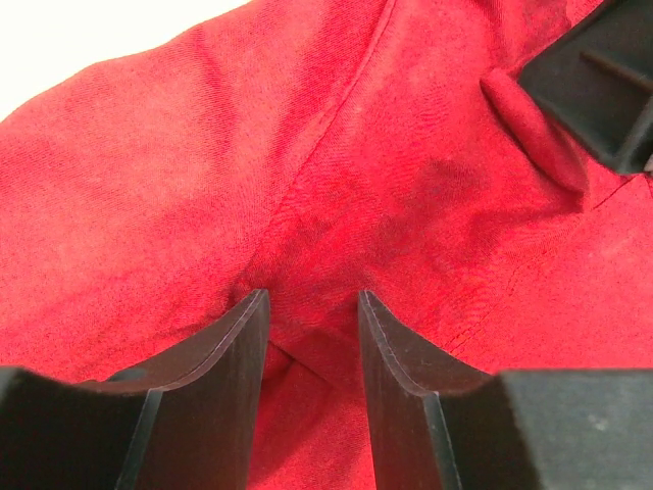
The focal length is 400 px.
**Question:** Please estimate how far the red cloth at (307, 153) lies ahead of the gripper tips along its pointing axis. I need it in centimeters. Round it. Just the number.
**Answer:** 4

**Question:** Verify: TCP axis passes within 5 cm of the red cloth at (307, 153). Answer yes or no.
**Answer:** yes

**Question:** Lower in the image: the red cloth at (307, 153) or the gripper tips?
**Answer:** the gripper tips

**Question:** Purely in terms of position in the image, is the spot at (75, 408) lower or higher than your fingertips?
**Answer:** lower

